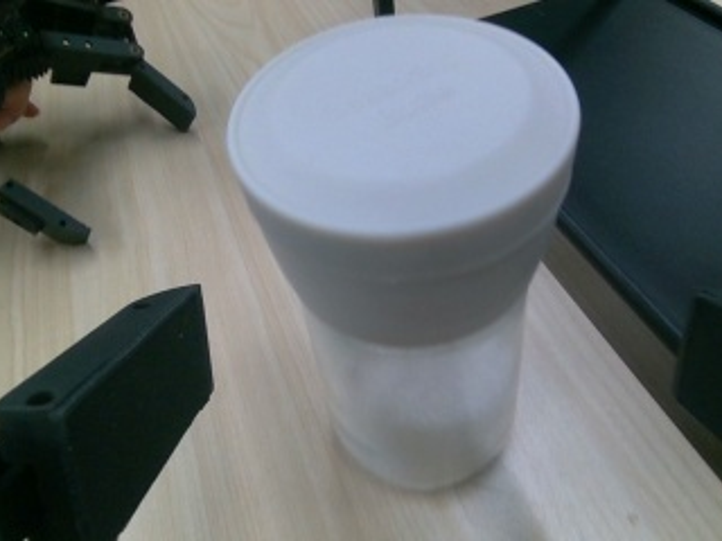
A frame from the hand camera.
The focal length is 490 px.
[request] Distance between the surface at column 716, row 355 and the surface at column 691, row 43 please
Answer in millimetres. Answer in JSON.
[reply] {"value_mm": 320}
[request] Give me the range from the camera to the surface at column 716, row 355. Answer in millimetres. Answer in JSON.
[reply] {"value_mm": 80}
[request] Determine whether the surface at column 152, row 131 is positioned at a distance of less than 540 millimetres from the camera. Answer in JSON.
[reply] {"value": true}
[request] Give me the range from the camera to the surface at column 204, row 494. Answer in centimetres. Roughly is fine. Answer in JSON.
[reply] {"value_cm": 19}
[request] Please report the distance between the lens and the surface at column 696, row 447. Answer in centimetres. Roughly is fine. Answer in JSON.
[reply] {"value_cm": 17}
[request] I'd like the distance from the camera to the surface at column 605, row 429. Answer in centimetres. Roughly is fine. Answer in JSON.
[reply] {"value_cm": 18}
